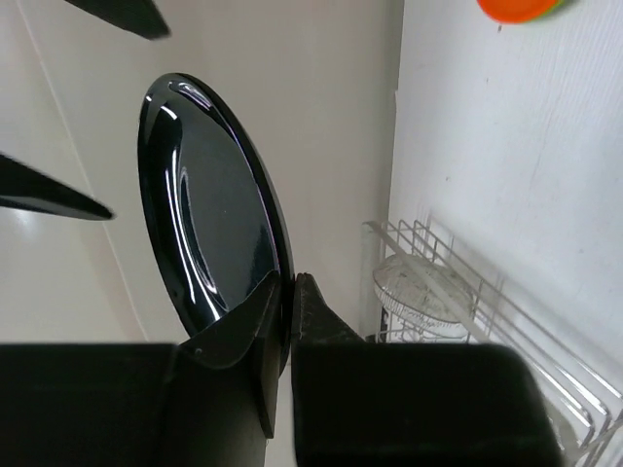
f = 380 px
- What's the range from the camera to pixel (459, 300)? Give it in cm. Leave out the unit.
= 52.1
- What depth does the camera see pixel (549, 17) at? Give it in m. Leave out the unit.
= 0.362
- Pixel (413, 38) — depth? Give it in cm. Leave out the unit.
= 57.9
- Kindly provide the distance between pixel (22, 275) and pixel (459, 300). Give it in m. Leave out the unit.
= 0.704
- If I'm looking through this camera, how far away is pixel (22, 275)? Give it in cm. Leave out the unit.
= 64.4
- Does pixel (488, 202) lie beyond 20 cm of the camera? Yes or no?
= yes
